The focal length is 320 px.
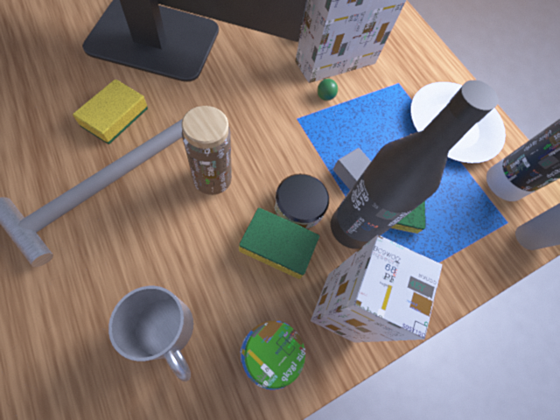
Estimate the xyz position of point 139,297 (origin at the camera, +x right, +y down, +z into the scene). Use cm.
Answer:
(-16.8, 10.5, 38.8)

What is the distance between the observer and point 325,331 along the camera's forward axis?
0.459 m

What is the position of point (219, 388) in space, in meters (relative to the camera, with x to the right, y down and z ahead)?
(-0.078, 0.229, 0.416)

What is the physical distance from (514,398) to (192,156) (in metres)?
1.335

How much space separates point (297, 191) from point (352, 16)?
30.5cm

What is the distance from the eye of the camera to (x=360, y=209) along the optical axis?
41.1 cm

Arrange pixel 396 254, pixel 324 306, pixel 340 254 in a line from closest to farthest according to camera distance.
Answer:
pixel 396 254 → pixel 324 306 → pixel 340 254

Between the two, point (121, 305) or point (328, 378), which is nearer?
point (121, 305)

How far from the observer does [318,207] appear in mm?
495

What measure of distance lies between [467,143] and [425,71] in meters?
0.189

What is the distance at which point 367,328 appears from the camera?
34.9cm

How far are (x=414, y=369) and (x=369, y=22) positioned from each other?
1058 millimetres

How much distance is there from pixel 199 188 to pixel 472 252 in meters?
0.456

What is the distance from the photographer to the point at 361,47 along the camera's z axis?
2.017 ft

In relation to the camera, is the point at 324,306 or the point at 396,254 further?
the point at 324,306

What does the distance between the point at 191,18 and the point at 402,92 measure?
45.4 centimetres

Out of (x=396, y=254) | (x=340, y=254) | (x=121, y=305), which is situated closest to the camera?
(x=396, y=254)

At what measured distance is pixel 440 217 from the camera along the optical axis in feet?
1.822

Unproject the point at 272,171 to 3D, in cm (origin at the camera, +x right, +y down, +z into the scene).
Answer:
(-1.3, -6.6, 55.1)

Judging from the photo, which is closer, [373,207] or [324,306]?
[373,207]

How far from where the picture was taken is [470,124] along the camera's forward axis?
26.5 centimetres

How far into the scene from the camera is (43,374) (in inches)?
15.68

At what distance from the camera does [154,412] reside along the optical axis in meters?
0.397
